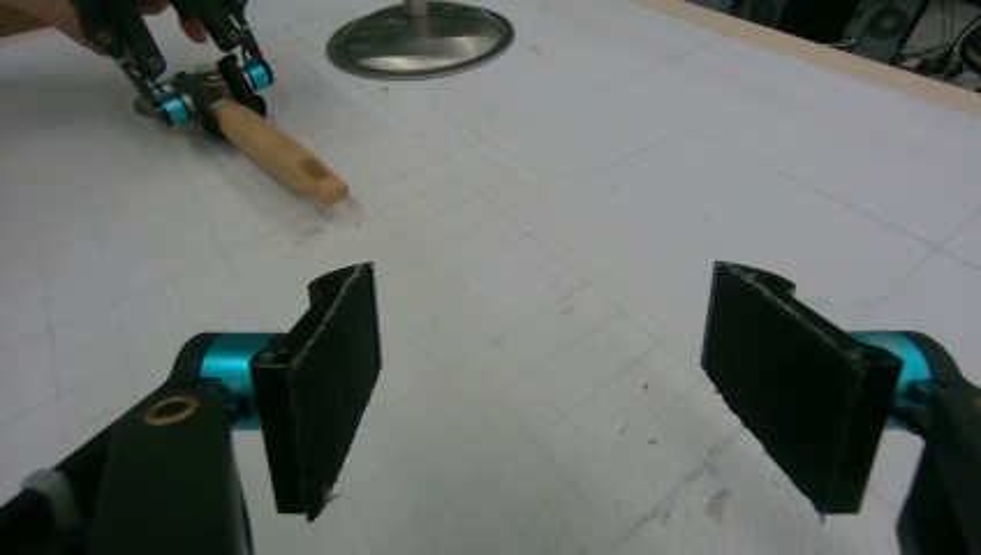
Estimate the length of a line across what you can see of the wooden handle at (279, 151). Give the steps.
Real size ≈ 2.2 cm
Edges: (266, 170), (290, 136)
Size in the image = √((290 − 266)² + (170 − 136)²) = 42 px
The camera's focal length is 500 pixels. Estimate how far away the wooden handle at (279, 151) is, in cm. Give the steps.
Depth = focal length × real size / size in the image = 500 × 2.2 / 42 = 26.2 cm
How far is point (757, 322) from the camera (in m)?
0.09
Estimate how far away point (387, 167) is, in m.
0.28
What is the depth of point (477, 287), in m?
0.21
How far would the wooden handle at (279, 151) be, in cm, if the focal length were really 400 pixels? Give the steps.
Depth = focal length × real size / size in the image = 400 × 2.2 / 42 = 21.0 cm
